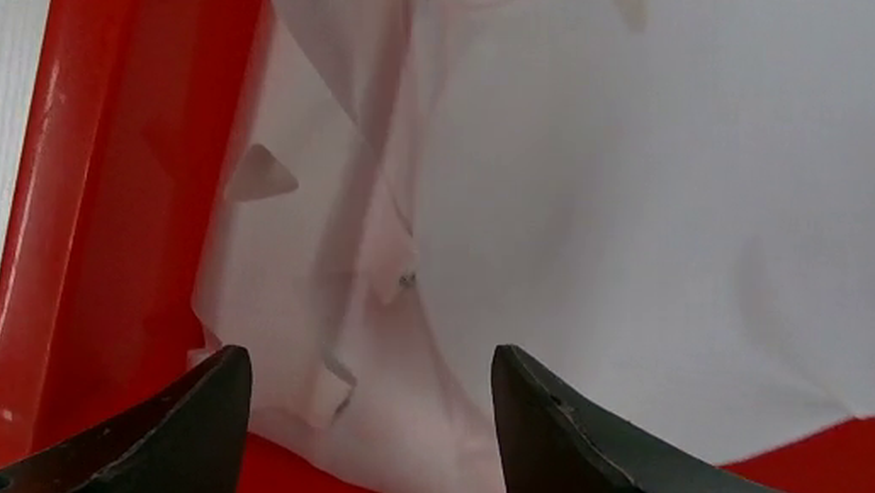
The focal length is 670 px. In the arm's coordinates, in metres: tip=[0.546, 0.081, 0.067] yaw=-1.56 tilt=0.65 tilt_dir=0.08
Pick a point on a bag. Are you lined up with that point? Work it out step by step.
Bag: at (592, 109)
Going straight down, the gripper lands at: (375, 319)
Gap right in the picture ~ 0.051 m
Gap up in the picture ~ 0.054 m
Picture right, in the arm's axes = (cos(yaw), sin(yaw)) = (cos(-1.56), sin(-1.56)) = (0.011, -1.000)
Picture up, in the arm's axes = (-sin(yaw), cos(yaw)) = (1.000, 0.011)
Move = gap right * picture right + gap up * picture up = 0.051 * (0.011, -1.000) + 0.054 * (1.000, 0.011) = (0.055, -0.050) m
New position = tip + move = (0.546, 0.081) + (0.055, -0.050) = (0.601, 0.031) m
Distance to move = sqrt(0.055**2 + (-0.050)**2) = 0.074 m
Lined up (within 0.02 m)? 0.074 >= 0.02, so no
